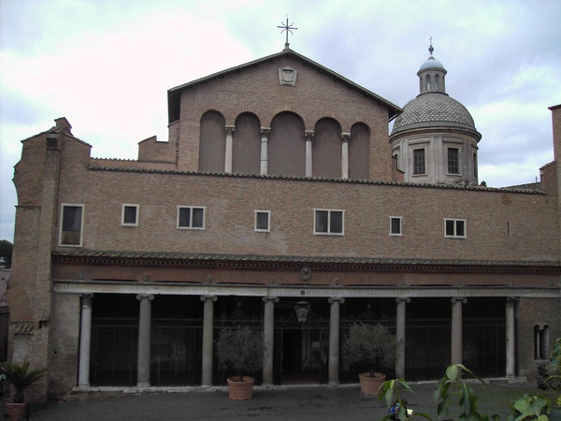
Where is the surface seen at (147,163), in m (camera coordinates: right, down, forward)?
(-6.46, -2.29, 25.36)

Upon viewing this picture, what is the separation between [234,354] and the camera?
58.1ft

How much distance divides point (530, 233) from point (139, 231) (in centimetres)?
1607

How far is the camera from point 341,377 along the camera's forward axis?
69.4ft

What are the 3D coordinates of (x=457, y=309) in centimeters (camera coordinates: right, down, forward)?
(703, 391, 2077)

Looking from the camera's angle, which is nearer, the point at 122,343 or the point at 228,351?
the point at 228,351

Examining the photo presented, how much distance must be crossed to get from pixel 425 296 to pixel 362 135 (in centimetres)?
965

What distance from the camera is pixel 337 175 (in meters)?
26.1

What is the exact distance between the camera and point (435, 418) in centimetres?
1644

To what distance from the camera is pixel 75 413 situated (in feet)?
53.5

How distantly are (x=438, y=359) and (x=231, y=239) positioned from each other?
11.0 meters

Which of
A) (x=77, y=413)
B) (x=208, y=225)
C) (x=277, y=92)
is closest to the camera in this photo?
(x=77, y=413)

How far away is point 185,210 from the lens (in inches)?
773

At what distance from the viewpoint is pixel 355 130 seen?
26.8 meters

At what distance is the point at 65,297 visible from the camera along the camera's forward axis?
18297 millimetres

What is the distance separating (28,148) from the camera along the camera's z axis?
18.7m

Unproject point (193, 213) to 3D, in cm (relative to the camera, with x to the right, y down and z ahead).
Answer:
(-328, 12, 1966)

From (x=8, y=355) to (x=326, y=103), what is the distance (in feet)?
57.6

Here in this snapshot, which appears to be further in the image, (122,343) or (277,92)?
(277,92)

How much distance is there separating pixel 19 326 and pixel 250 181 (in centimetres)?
938

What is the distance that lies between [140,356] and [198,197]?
610cm

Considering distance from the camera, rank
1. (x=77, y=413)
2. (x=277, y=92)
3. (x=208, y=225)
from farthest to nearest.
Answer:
(x=277, y=92), (x=208, y=225), (x=77, y=413)
